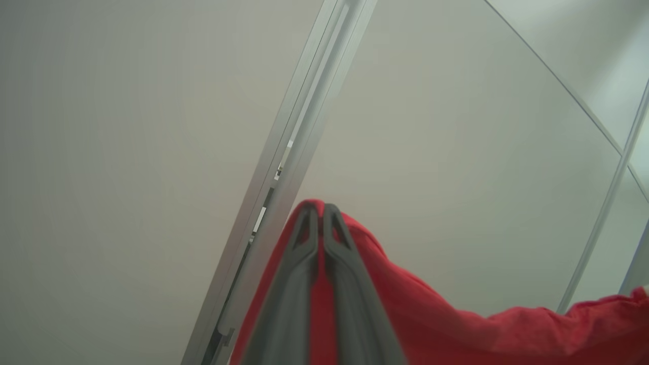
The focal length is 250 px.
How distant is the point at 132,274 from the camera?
0.311 meters

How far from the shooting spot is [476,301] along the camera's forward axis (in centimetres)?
65.0

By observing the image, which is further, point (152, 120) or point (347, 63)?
point (347, 63)

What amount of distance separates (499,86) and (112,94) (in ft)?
2.119

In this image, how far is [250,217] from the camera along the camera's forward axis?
370mm

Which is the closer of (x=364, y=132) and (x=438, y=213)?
(x=364, y=132)

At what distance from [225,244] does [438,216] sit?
41.5cm

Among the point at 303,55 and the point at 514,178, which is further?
the point at 514,178

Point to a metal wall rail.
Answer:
(298, 136)

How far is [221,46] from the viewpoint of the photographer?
0.983 ft

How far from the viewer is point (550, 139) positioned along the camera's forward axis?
613 millimetres

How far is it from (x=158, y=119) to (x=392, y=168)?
0.358 metres

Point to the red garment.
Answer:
(430,314)

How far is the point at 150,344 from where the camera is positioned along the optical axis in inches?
13.43

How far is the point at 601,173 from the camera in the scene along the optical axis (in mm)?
725

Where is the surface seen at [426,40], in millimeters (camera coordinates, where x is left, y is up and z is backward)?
(-172, 256, -411)

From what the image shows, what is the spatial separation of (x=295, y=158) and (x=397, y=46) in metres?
0.244

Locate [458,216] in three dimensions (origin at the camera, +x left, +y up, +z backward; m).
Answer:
(-0.295, -0.050, -0.546)

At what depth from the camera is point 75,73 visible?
24.6 cm
